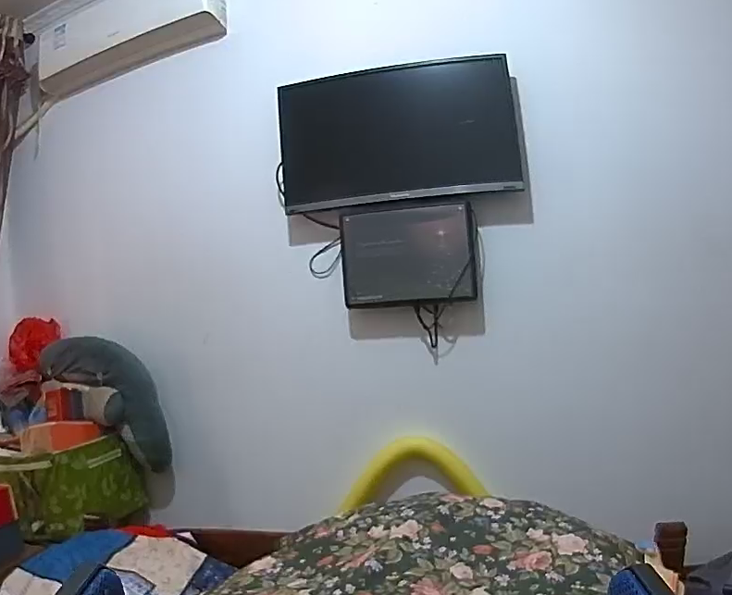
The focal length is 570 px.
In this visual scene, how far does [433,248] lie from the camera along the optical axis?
1.63m

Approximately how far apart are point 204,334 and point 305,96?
0.85 metres

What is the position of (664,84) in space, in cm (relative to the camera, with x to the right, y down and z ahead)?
(91.6, -71.2, 154.2)

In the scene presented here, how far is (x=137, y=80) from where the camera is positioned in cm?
200.1

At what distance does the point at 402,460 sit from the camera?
170.1cm

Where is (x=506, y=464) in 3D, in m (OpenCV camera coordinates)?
(0.429, 0.494, 1.646)

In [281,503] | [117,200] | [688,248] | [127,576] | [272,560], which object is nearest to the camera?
[272,560]

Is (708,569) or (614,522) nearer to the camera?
(708,569)

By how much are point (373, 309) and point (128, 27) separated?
1.41 m

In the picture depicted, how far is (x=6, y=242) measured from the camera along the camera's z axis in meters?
2.15

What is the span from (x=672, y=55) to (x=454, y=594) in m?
1.70

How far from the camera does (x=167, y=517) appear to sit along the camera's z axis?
192.9cm

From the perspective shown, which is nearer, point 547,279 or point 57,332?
point 547,279

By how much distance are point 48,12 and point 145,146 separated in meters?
0.98

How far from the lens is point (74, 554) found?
107.4 centimetres

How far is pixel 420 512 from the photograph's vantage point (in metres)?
0.87

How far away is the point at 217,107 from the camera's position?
190.5cm

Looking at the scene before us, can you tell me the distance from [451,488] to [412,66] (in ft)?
4.27

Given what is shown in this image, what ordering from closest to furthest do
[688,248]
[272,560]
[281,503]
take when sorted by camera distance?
1. [272,560]
2. [688,248]
3. [281,503]

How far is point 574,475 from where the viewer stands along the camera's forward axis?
1596 mm

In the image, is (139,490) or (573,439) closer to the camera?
(573,439)

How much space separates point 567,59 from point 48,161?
198.9cm

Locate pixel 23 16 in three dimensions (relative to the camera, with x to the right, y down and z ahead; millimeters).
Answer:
(-1521, -1382, 2061)
